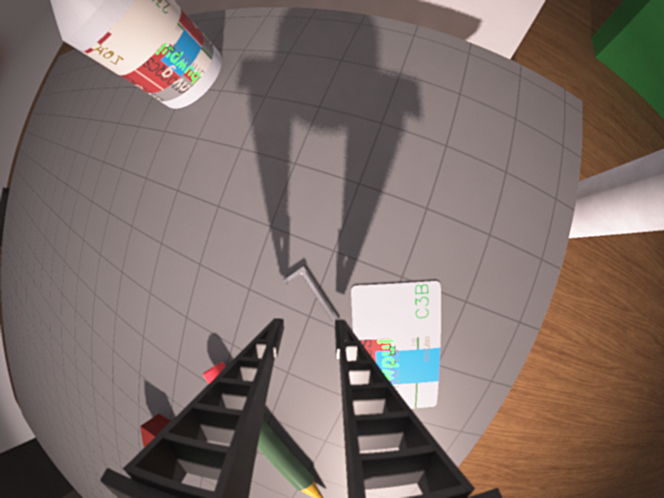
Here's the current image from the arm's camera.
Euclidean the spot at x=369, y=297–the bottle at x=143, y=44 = 21.9 cm
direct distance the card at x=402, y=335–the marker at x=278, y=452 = 12.3 cm
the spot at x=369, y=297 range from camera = 15.9 cm
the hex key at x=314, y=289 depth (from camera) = 16.2 cm
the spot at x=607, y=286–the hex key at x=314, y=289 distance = 127.8 cm
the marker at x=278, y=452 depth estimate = 15.4 cm
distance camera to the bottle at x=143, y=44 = 10.8 cm
